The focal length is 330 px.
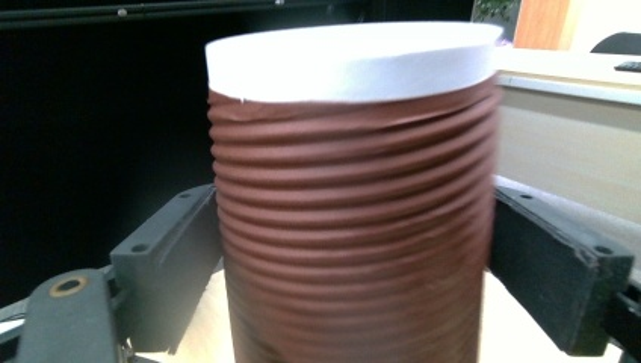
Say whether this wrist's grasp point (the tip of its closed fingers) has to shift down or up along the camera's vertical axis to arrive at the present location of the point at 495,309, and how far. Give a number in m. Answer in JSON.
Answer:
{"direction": "down", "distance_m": 0.176}

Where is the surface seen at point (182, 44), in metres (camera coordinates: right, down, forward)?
(-0.445, -0.441, 1.056)

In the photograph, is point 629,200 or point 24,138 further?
point 629,200

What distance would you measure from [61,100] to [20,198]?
0.966 feet

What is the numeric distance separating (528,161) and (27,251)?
6.476 feet

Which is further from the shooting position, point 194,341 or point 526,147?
point 526,147

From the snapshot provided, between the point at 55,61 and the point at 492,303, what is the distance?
117.8cm

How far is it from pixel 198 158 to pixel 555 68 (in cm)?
168.7

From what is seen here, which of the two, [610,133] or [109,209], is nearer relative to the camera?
[109,209]

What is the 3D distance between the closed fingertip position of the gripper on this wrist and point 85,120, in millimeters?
1121

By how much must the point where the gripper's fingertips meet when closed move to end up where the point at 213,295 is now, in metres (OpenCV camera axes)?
(-0.176, 0.174, 0.404)

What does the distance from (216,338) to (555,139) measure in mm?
1614

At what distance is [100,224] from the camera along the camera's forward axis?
1.041 metres

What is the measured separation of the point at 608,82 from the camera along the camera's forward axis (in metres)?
1.290

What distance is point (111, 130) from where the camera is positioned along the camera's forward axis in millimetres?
1011

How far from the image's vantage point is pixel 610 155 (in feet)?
4.282

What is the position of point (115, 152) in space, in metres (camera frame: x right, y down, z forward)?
(-0.645, -0.092, 1.031)

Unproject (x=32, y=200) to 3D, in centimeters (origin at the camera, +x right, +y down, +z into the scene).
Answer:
(-81.2, 5.4, 92.2)

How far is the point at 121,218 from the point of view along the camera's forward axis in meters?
1.078

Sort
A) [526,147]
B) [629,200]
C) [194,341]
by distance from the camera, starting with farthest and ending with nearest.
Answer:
1. [526,147]
2. [629,200]
3. [194,341]

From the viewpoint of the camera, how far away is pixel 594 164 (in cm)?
135.3

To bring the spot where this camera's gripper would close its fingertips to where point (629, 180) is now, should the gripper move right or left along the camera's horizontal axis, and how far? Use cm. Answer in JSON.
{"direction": "right", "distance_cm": 119.6}

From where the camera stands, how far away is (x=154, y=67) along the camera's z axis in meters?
1.034

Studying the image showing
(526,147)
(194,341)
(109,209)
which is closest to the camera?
(194,341)

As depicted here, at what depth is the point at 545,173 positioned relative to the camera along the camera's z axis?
1528 millimetres

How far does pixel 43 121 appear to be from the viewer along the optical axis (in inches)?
35.73

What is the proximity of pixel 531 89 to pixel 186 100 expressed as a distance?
1.479 meters
